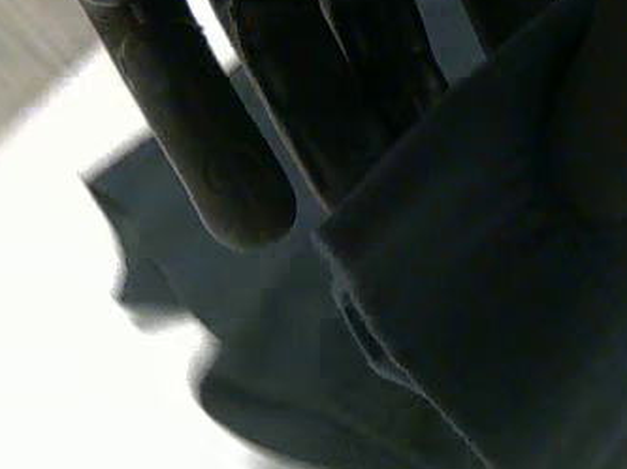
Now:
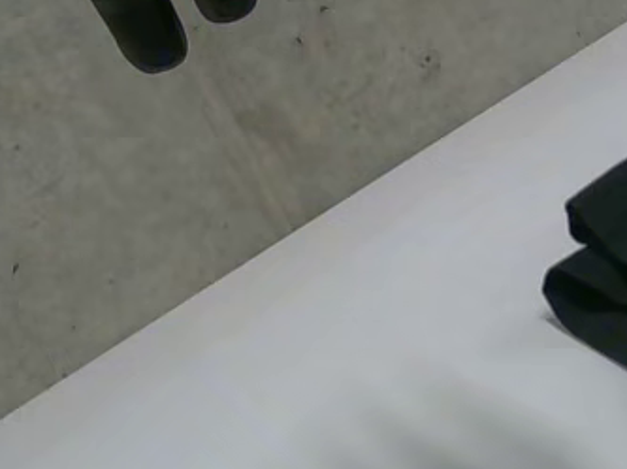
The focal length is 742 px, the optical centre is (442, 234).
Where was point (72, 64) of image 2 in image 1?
out of view
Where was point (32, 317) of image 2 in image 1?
out of view
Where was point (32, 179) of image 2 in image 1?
out of view
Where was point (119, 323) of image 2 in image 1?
out of view
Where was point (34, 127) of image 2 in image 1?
out of view
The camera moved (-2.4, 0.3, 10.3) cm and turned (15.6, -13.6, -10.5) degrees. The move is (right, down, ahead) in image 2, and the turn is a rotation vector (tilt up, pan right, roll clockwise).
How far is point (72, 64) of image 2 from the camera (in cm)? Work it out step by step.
Match in image 1: out of view, so can't triangulate
Depth by eye ≈ 60.6 cm
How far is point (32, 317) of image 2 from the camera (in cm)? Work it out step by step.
Match in image 1: out of view, so can't triangulate
Depth by eye ≈ 61.1 cm
